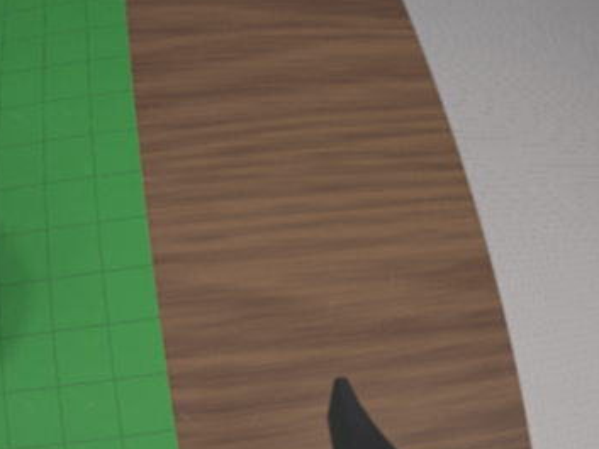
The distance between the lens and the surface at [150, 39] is 34 centimetres.
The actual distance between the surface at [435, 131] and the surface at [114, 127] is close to 19 centimetres.
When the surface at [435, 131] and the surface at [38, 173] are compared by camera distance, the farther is the surface at [435, 131].
